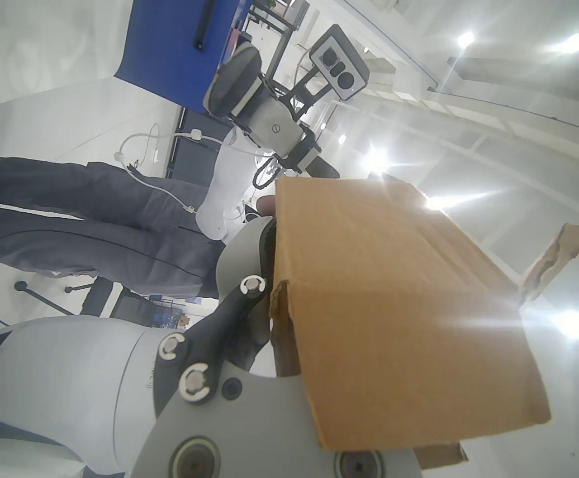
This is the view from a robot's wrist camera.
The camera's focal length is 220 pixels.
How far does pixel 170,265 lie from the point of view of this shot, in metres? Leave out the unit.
0.738
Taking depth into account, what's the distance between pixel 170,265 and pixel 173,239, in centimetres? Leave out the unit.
9.1
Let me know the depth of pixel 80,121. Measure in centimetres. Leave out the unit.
136.4
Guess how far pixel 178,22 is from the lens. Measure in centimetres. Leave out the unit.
42.4
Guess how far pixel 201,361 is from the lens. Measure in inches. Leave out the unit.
2.5
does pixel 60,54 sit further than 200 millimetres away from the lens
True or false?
true
